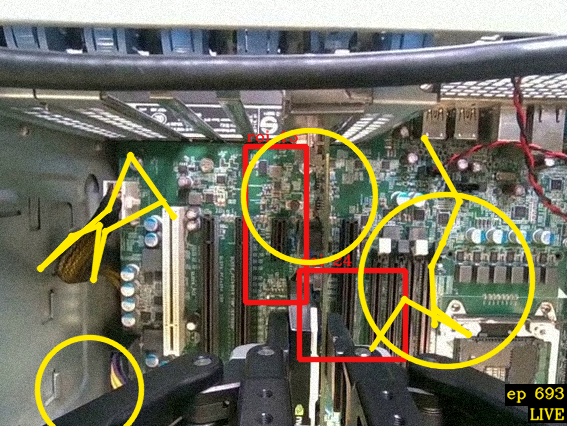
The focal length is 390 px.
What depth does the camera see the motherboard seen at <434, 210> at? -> about 0.231m
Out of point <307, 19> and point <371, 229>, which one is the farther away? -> point <371, 229>
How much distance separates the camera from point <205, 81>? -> about 0.085m
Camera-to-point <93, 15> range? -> about 0.074m
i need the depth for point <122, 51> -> about 0.102m
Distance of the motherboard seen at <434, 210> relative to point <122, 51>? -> about 0.189m
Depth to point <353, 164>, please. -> about 0.229m
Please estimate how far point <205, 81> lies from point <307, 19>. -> about 0.025m
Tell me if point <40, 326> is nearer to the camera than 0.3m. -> yes
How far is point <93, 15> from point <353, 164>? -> about 0.173m
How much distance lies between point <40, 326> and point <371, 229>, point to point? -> about 0.177m
